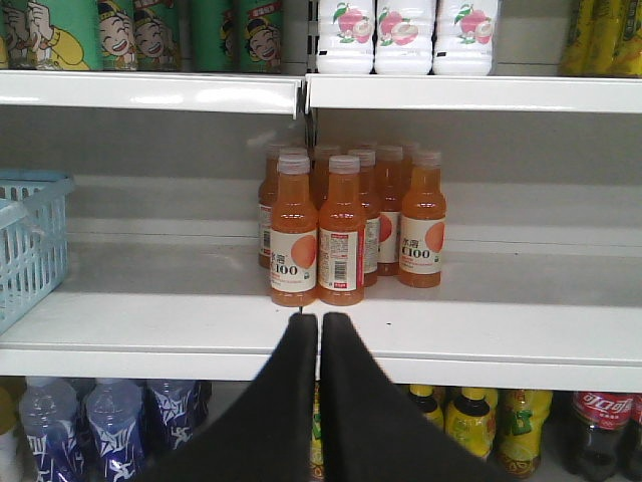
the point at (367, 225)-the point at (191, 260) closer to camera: point at (367, 225)
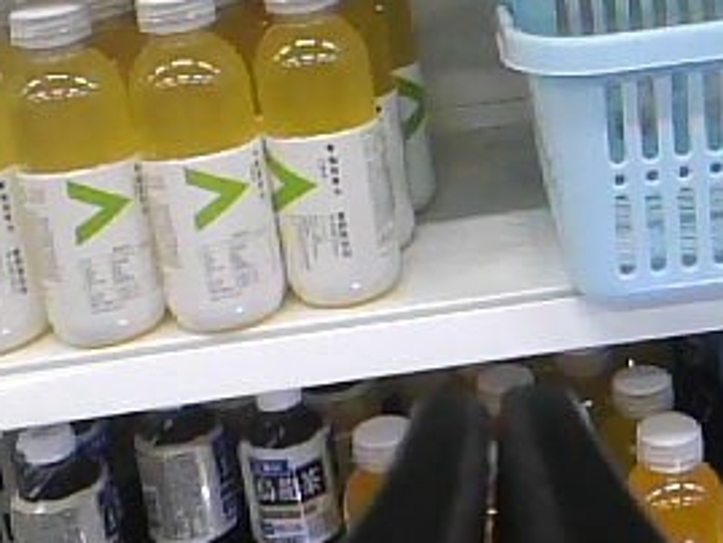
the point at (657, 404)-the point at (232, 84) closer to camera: point at (232, 84)
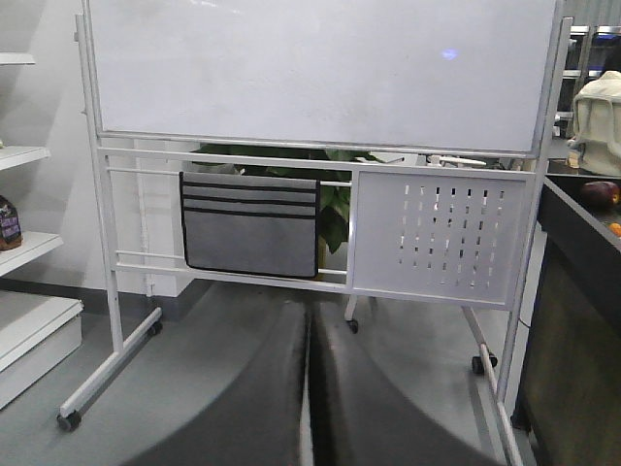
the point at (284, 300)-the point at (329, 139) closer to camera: point at (329, 139)
